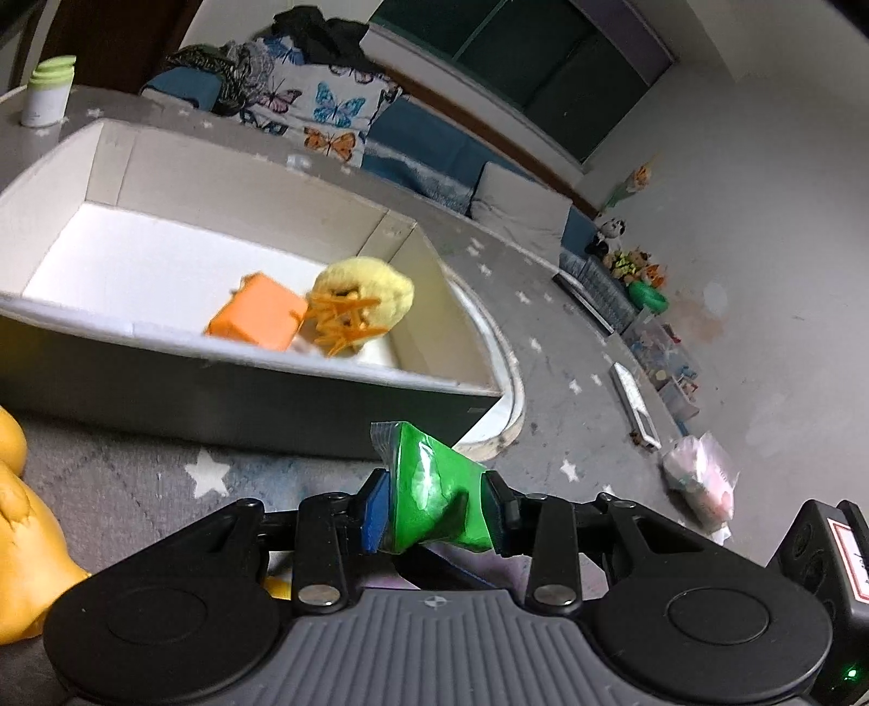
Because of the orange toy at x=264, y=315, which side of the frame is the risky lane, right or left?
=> left
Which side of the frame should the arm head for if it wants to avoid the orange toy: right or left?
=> right
